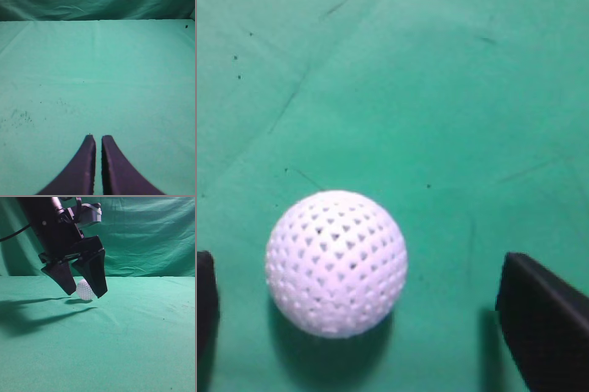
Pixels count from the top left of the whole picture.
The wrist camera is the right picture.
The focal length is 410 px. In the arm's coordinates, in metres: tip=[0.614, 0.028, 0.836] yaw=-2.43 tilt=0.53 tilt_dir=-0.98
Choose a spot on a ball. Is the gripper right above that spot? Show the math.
Ball: pixel (337, 262)
Spot straight below the gripper: (361, 285)
Error right in the image ≈ -0.008 m
Error up in the image ≈ 0.007 m
Image right, in the arm's axes = (cos(yaw), sin(yaw)) = (cos(-2.43), sin(-2.43)) = (-0.757, -0.653)
Image up, in the arm's axes = (-sin(yaw), cos(yaw)) = (0.653, -0.757)
Move = error right × image right + error up × image up = -0.008 × (-0.757, -0.653) + 0.007 × (0.653, -0.757) = (0.011, 0.000) m
Target = tip + move = (0.614, 0.028) + (0.011, 0.000) = (0.625, 0.028) m
Length of the move = √(0.011² + 0.000²) = 0.011 m
Lined up (within 0.02 m)? 0.011 < 0.02, so yes
